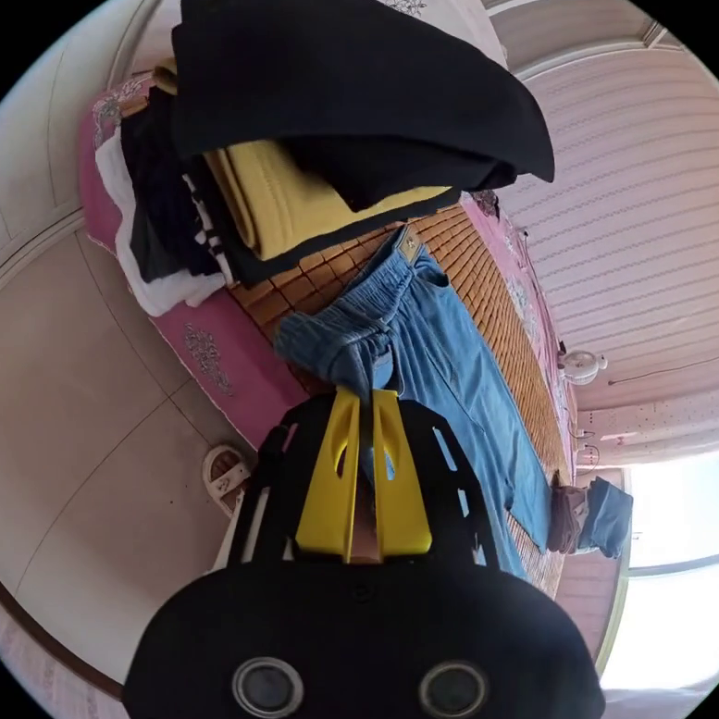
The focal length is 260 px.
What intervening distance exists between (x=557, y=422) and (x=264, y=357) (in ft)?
4.63

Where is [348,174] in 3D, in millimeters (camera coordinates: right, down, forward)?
(-7, -105, 128)

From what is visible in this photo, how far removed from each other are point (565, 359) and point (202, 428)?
6.341 ft

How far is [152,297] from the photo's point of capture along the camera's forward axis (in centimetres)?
21.0

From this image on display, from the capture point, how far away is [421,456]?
0.269 ft

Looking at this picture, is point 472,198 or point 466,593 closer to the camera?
point 466,593

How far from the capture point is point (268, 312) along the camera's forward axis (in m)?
0.26

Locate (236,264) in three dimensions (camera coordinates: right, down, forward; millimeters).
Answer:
(-96, -75, 185)

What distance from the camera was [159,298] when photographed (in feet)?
0.70

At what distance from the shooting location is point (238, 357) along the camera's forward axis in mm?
287

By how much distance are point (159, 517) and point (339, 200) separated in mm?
789

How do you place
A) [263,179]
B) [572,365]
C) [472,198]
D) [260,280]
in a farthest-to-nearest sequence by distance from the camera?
[572,365]
[472,198]
[260,280]
[263,179]

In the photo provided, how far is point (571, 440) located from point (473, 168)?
1.88 meters

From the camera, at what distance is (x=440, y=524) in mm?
60

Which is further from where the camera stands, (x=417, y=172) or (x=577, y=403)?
(x=577, y=403)

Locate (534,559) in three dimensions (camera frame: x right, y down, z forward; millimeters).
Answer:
(601, 674, 595)

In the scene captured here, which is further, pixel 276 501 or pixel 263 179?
pixel 263 179

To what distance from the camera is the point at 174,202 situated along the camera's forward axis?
15.9 cm

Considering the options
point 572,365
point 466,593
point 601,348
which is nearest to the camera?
point 466,593

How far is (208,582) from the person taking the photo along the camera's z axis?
40 mm

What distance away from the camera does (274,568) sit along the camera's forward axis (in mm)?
45

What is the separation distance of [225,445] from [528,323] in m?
1.28
